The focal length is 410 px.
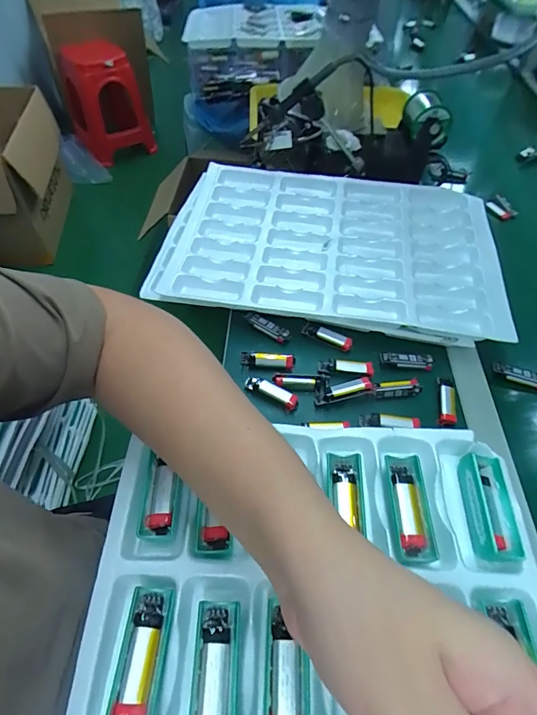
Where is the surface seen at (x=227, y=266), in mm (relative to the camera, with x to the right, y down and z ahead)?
(-60, -133, 593)

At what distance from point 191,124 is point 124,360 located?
5.846 ft

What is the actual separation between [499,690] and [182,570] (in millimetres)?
203

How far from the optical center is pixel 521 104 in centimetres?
134.2

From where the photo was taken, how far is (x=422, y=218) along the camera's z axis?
2.152 feet

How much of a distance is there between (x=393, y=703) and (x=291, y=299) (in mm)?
461

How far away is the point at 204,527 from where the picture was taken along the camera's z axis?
1.001ft

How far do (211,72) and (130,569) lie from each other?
3.829 ft

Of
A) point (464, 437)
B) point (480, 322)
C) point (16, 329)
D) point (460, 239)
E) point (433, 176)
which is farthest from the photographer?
point (433, 176)

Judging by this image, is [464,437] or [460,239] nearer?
[464,437]

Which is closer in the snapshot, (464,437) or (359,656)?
(359,656)

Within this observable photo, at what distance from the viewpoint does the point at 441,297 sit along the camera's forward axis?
0.555 meters

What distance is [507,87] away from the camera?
57.15 inches

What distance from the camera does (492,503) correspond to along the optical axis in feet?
1.064

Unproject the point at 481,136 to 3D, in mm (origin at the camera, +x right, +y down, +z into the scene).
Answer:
(741, -768, 1413)

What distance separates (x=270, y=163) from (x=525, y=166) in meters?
0.623

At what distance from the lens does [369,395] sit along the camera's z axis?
0.489m

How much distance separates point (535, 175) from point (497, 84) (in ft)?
2.579

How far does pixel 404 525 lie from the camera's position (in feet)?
1.010

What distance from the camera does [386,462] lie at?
33.9cm

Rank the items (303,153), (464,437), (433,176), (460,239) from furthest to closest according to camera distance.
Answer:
(433,176) → (303,153) → (460,239) → (464,437)

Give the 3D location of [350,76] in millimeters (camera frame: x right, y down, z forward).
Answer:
(144, -494, 711)

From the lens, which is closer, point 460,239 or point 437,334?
point 437,334
